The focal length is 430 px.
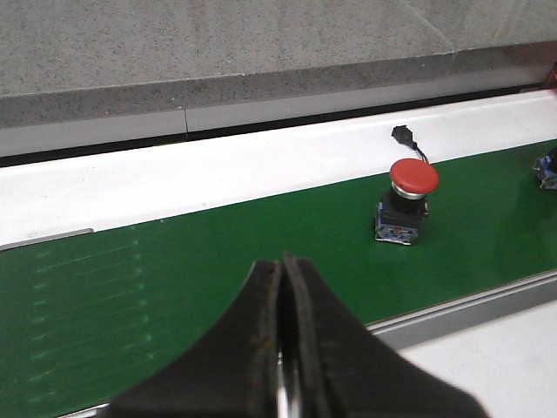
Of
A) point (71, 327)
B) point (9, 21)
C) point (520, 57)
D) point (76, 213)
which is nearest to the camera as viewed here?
point (71, 327)

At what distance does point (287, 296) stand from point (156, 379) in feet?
0.167

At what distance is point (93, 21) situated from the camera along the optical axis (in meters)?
0.584

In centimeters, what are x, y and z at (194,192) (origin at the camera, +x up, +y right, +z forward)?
(-0.3, -10.0, 50.5)

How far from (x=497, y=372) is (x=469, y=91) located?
437mm

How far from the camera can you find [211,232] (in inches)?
14.98

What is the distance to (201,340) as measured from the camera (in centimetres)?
7.5

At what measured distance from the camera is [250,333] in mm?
76

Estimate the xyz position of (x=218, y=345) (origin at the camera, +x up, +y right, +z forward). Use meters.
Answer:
(-0.026, -0.010, 0.072)

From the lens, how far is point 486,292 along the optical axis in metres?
0.353

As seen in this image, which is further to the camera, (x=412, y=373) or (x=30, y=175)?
(x=30, y=175)

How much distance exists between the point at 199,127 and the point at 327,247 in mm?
279

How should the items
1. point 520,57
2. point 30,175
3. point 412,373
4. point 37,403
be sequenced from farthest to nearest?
point 520,57 → point 30,175 → point 37,403 → point 412,373

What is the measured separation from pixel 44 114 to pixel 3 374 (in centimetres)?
29.5

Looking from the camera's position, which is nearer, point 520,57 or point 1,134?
point 1,134

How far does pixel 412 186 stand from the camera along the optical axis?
328mm

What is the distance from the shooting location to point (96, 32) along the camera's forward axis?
1.847ft

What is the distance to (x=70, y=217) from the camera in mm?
469

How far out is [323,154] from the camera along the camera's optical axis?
22.22 inches

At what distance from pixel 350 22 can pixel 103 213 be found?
43.1cm

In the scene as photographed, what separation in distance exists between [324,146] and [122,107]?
0.258 meters

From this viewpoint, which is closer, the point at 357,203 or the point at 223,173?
the point at 357,203

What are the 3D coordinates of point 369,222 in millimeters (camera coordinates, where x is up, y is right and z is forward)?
(-30, 84, 396)
